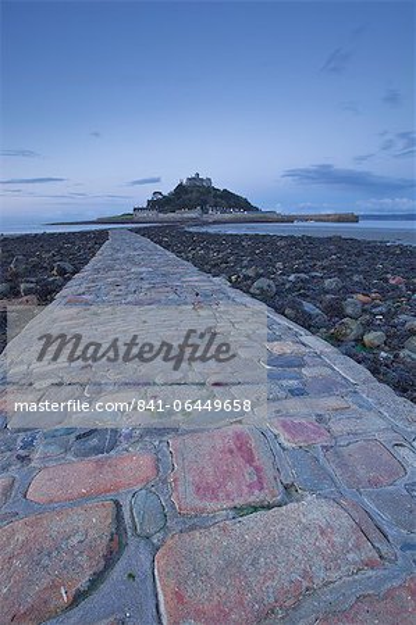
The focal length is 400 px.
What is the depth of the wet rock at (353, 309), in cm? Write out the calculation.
Opposite edges: (353, 297), (353, 318)
True span: about 25.7 cm
Span in the image = 318 - 297 = 21 px
Distance from the camera = focal length * true span / span in the image = 400 * 25.7 / 21 = 489.5 cm
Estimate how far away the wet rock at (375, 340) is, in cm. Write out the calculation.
Opposite edges: (362, 339), (385, 339)
True span: about 21.4 cm
Span in the image = 385 - 362 = 23 px
Distance from the camera = focal length * true span / span in the image = 400 * 21.4 / 23 = 372.2 cm
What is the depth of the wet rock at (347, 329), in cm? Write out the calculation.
Opposite edges: (332, 330), (363, 330)
True span: about 30.6 cm
Span in the image = 363 - 332 = 31 px
Distance from the camera = focal length * true span / span in the image = 400 * 30.6 / 31 = 394.8 cm
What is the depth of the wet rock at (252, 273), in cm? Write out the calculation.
Opposite edges: (242, 275), (261, 270)
True span: about 36.0 cm
Span in the image = sqrt((261 - 242)^2 + (275 - 270)^2) = 20 px
Distance from the camera = focal length * true span / span in the image = 400 * 36.0 / 20 = 720.0 cm
